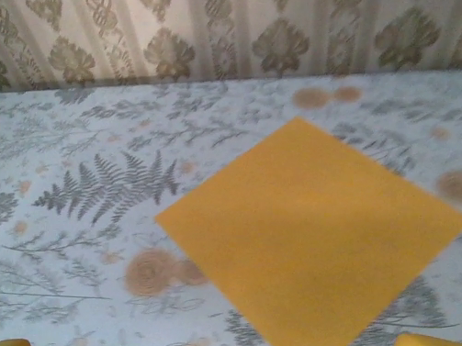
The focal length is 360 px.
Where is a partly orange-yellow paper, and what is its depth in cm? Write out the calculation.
Location: (308, 232)
Opposite edges: (243, 155), (389, 301)
Apparent size = √((389 - 243)² + (301 - 155)²) = 206 px
Actual size ≈ 19.3 cm
Depth = focal length · actual size / apparent size = 360 · 19.3 / 206 = 33.7 cm
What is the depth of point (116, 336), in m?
0.283
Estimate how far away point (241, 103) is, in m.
0.424
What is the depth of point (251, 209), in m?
0.334
